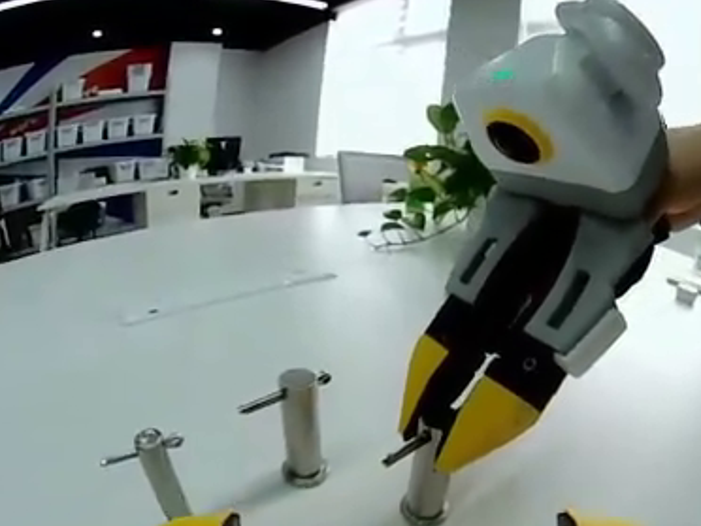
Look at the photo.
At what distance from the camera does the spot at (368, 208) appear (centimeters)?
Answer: 131.6
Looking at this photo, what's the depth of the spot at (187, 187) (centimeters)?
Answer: 282.3
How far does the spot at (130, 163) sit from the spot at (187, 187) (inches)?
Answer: 98.6
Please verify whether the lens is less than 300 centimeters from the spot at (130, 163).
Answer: no
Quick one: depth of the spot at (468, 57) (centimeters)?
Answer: 267.5
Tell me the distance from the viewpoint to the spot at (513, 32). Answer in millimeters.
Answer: 2339
